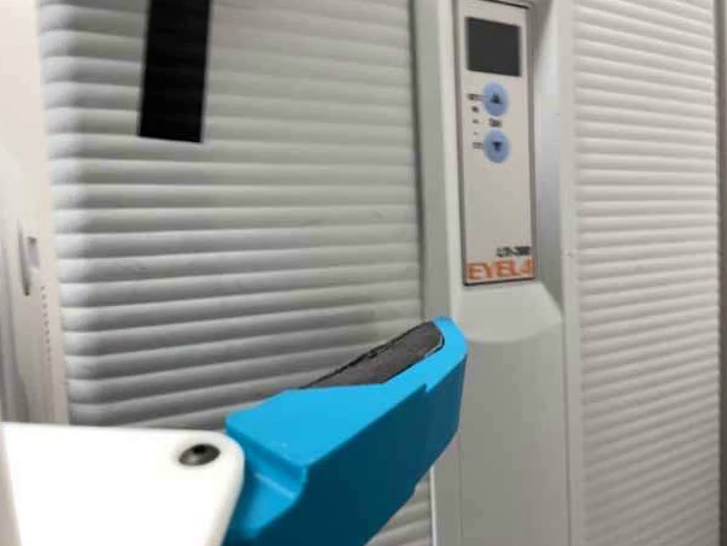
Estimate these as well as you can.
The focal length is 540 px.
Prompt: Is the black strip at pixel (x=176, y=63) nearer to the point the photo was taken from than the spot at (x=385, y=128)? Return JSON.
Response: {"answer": true}

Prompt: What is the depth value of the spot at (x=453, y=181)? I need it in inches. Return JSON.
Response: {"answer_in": 7.3}

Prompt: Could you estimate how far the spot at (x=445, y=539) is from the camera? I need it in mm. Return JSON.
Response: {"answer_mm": 192}

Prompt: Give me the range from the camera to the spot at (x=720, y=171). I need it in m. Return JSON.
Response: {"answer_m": 0.221}

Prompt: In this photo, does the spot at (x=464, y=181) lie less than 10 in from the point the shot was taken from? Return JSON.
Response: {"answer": true}

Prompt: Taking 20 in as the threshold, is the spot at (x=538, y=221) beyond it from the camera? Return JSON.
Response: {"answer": false}

